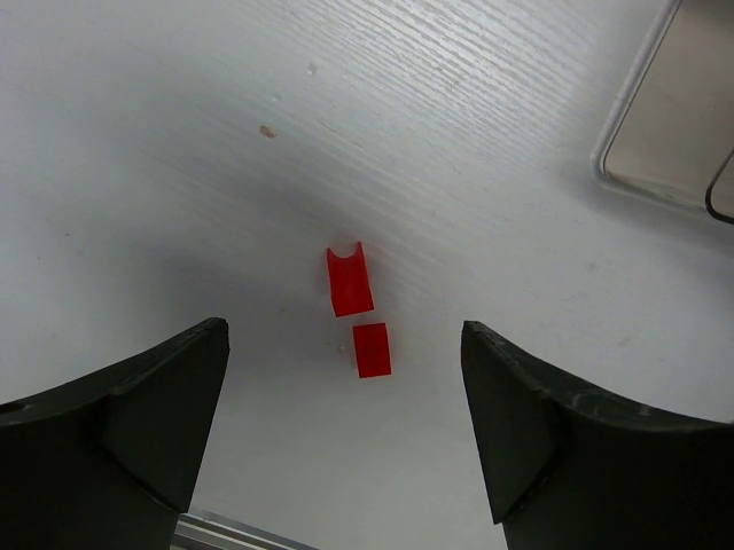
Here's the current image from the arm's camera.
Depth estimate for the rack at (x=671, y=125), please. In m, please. approx. 0.186 m
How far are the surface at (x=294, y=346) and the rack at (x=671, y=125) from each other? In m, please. approx. 0.192 m
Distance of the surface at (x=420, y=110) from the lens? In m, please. approx. 0.180 m
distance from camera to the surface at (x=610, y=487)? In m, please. approx. 0.060 m
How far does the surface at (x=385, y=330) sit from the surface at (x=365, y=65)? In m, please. approx. 0.115 m
